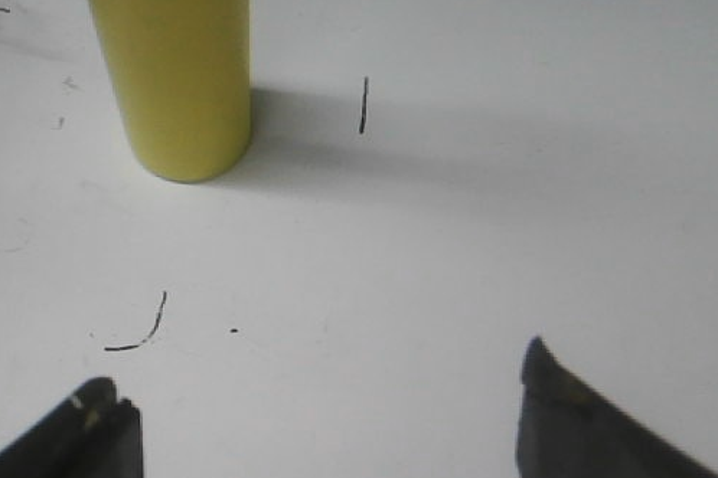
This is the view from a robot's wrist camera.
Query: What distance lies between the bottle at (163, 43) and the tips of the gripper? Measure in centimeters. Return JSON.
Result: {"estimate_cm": 19}
